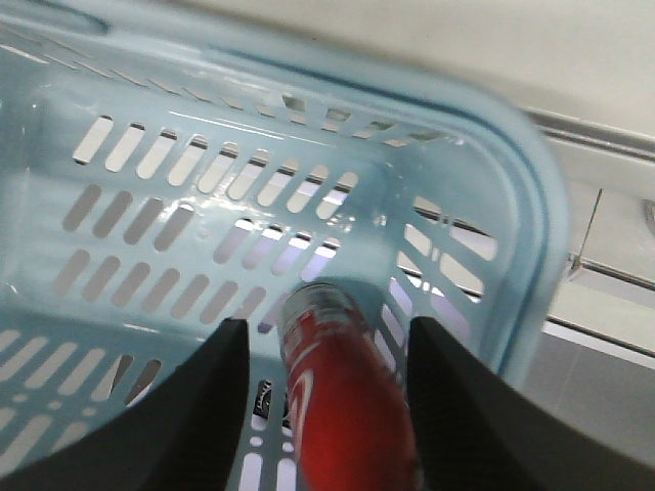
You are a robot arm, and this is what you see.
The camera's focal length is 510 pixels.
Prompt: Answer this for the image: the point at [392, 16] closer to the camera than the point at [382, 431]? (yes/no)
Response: No.

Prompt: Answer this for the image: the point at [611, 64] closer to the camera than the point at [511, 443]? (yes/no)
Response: No.

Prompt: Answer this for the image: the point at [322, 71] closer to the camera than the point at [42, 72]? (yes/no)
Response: Yes.

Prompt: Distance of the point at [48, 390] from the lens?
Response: Around 25.6 cm.

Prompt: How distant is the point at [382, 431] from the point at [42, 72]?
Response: Around 25.4 cm.

